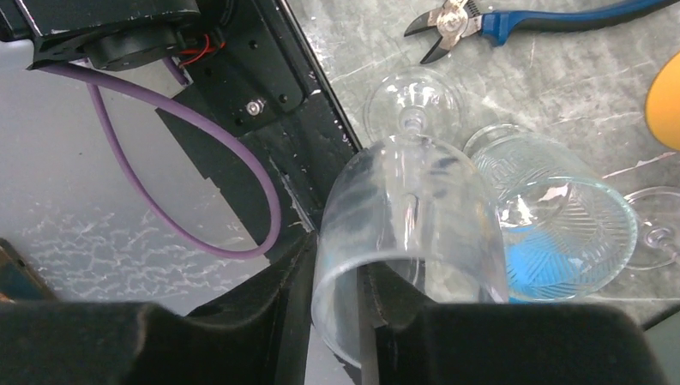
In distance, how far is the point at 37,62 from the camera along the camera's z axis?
0.462 feet

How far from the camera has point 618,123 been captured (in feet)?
0.789

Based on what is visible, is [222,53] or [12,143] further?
[12,143]

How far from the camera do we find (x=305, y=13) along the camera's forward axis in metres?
0.247

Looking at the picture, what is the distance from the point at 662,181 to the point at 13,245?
1.909ft

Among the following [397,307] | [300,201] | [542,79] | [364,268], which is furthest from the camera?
[300,201]

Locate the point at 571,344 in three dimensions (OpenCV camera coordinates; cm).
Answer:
(1.9, 1.3, 3.0)

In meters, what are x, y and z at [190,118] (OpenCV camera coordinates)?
(-0.083, -0.041, 0.209)

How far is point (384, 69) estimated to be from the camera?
25.3cm

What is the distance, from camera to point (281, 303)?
3.29 inches

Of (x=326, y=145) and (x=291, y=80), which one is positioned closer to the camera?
(x=291, y=80)

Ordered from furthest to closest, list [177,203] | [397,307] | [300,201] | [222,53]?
1. [177,203]
2. [300,201]
3. [222,53]
4. [397,307]

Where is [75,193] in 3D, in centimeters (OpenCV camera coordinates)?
(-24.2, 0.1, 34.3)

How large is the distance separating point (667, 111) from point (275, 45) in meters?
0.258

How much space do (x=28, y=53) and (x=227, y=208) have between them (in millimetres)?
206

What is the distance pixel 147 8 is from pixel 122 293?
13.47 inches

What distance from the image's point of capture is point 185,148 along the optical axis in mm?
302

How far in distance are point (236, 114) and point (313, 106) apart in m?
0.058

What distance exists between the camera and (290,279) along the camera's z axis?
0.096 meters

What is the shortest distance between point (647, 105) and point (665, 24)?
0.156 feet

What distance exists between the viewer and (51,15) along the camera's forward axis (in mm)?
119

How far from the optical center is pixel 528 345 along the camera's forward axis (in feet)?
0.100

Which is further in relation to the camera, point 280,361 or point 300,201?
point 300,201
